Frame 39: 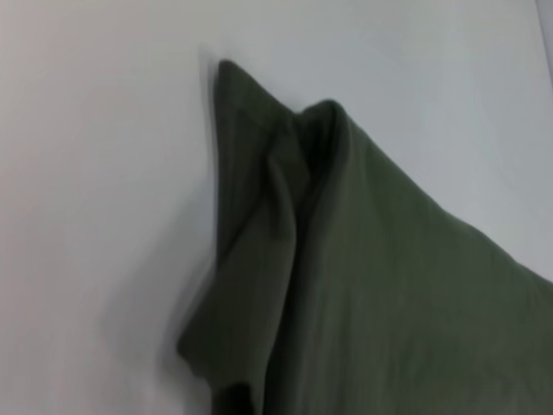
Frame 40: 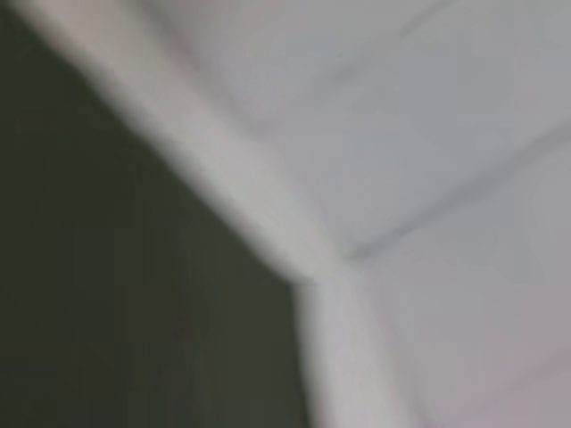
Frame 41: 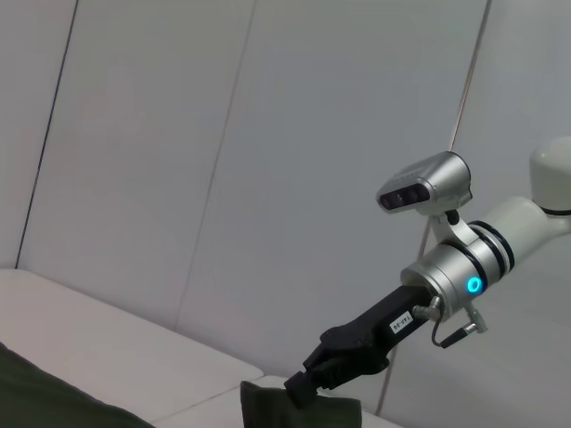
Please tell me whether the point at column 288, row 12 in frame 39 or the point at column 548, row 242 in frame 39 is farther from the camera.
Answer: It's the point at column 548, row 242 in frame 39.
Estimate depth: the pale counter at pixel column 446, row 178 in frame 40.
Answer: It's 38.4 inches away.
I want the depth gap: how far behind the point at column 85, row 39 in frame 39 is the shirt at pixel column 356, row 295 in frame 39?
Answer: Roughly 2.4 inches farther from the camera.
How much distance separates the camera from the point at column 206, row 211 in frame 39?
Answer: About 9.6 inches.
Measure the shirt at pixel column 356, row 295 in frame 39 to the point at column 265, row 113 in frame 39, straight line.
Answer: Best guess: 4.0 inches.
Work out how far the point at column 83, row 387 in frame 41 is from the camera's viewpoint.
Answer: 25.8 inches.
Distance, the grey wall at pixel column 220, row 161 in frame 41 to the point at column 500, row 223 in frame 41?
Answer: Somewhere around 20.2 inches.
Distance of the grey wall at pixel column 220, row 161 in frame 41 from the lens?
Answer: Maybe 36.5 inches.
